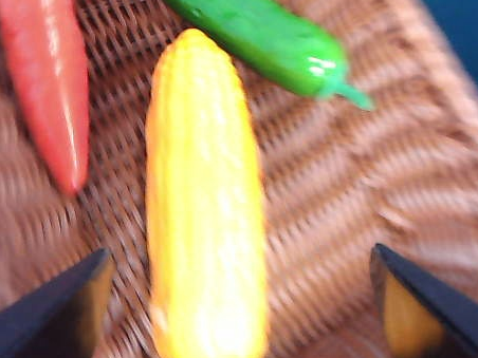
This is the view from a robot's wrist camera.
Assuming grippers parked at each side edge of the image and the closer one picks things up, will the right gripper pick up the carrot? No.
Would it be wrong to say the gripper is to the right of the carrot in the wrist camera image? No.
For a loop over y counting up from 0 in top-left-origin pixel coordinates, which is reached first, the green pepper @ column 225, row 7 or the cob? The green pepper.
